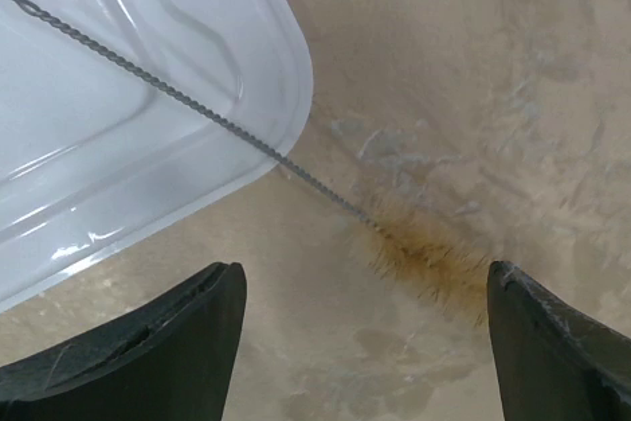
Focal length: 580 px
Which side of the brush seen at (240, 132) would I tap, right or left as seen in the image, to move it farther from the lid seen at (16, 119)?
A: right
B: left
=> B
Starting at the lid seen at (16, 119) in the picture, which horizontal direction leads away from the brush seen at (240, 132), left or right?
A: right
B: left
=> B
